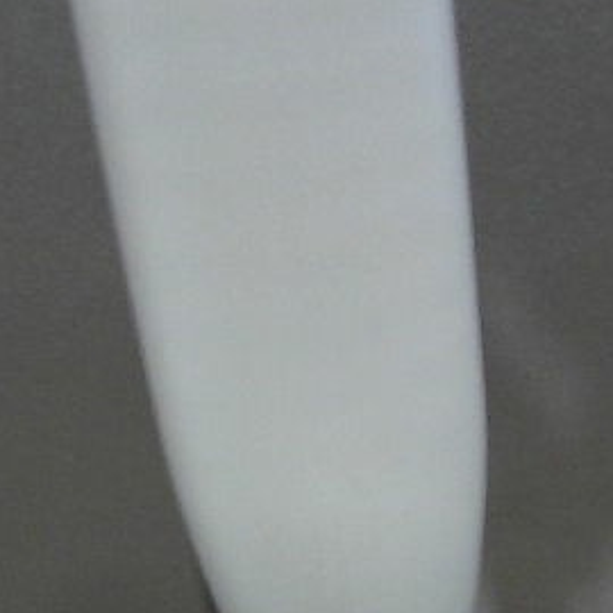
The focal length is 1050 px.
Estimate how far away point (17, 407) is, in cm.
17.6
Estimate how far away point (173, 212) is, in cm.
13.6
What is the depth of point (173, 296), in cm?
13.9
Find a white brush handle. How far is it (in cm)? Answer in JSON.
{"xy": [262, 12], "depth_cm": 12.7}
